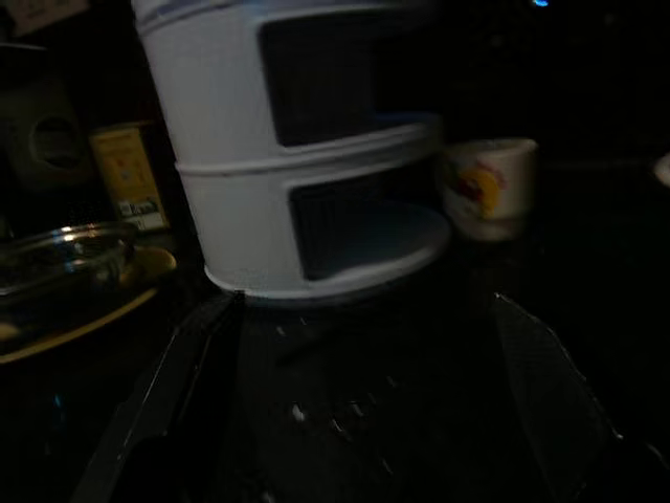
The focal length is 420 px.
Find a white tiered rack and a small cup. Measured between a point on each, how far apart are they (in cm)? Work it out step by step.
White tiered rack: at (305, 157), depth ≈ 28.6 cm
Small cup: at (487, 189), depth ≈ 37.0 cm
Offset in the image plane ≈ 15.4 cm
Depth offset = 37.0 - 28.6 = 8.4 cm
Total distance = √(offset in the image plane² + depth offset²) = √(15.4² + 8.4²) = 17.5 cm
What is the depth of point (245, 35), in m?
0.26
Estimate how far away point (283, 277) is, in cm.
32.0
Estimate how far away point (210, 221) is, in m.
0.34
